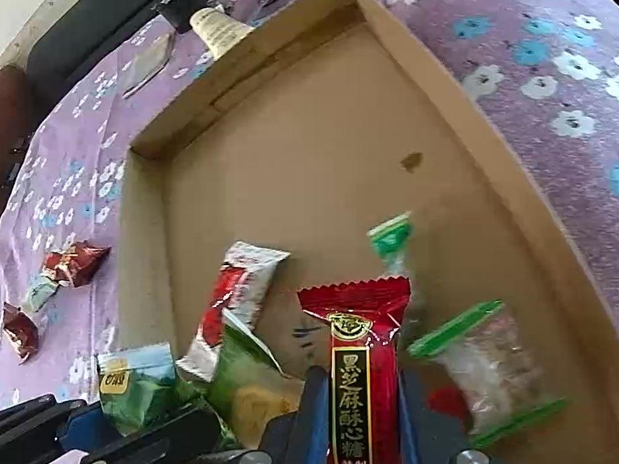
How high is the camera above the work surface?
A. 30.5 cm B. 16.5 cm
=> B
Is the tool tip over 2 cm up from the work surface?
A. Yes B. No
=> A
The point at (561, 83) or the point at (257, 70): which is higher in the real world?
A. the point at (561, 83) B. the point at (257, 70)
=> B
